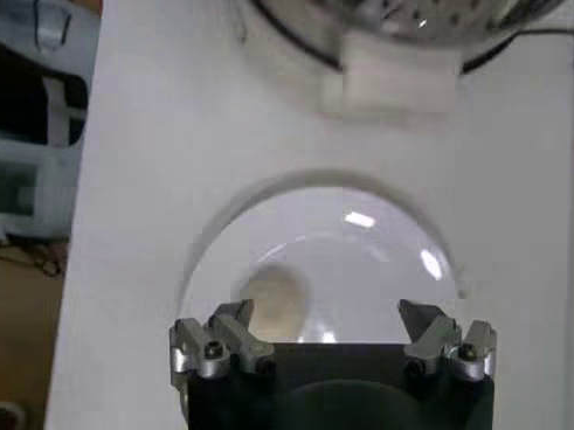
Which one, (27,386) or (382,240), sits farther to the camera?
(27,386)

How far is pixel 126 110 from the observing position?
1.410 ft

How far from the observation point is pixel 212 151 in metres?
0.433

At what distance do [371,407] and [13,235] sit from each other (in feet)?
3.342

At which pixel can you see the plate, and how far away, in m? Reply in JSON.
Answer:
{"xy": [398, 251], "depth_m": 0.434}

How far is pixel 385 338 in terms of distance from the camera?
0.433 metres

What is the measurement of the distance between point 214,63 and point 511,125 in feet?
1.223

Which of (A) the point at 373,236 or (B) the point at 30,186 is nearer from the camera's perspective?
(A) the point at 373,236

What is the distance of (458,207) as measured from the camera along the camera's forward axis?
454 millimetres

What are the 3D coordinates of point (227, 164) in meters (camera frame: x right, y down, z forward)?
(-0.066, -0.057, 0.434)

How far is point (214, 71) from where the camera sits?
0.440 m

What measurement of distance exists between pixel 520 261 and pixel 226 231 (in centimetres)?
36.0

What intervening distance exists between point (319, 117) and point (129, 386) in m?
0.359

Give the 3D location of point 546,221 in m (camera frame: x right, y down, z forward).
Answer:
(0.329, 0.008, 0.464)

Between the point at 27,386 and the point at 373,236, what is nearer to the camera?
the point at 373,236

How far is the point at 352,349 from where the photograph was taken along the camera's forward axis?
15.7 centimetres

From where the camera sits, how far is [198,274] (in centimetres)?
40.2

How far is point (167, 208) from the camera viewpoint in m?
0.425
